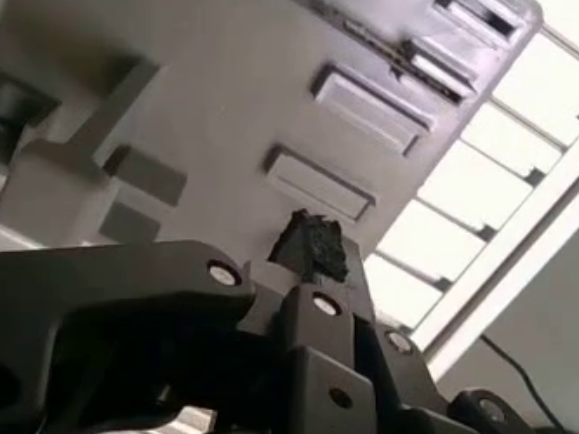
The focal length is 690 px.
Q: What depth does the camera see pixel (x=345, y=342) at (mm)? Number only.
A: 110
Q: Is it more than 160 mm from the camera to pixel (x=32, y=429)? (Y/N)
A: N
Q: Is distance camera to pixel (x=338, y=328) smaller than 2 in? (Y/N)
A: N
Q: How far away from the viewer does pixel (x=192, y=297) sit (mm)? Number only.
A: 101
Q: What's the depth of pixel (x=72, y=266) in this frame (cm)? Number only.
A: 9.3
